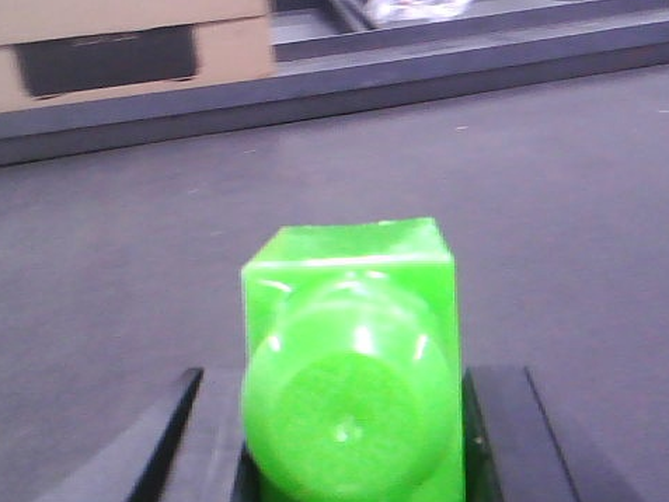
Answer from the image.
Between the spot at (470, 190) and the green block at (349, 333), the more distant from the lens is the spot at (470, 190).
The actual distance between the spot at (376, 37) and the green block at (349, 333) is close to 48.8 inches.
When the spot at (528, 494) and the spot at (425, 13) are compared by camera distance, the farther is the spot at (425, 13).
Taking depth into account, the spot at (208, 311) and the spot at (298, 135) are 16.6 inches apart.
Relative to the camera, the spot at (298, 135) sits at a depth of 40.9 inches.
The distance from the camera to the spot at (511, 452) is 3.7 inches.
The spot at (208, 311) lies at roughly 27.4 inches from the camera.
